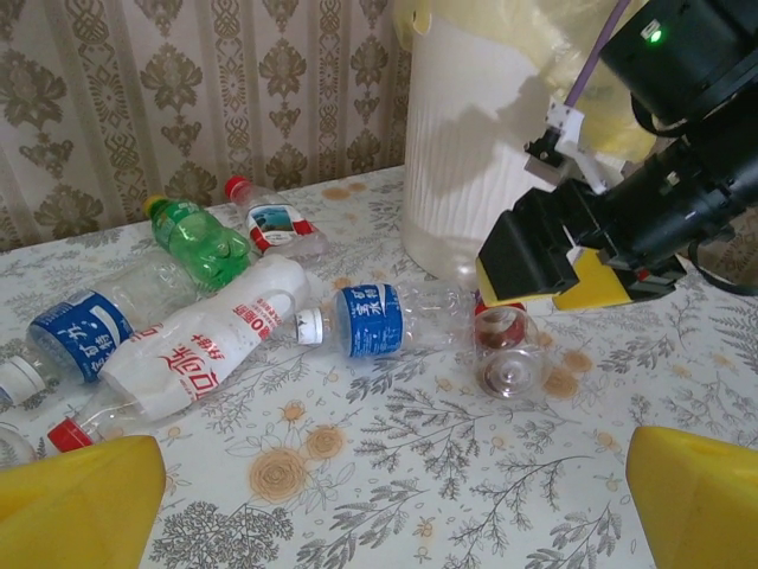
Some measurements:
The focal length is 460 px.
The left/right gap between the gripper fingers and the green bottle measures 17.3 centimeters to the left.
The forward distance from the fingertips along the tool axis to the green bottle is 35.5 centimeters.
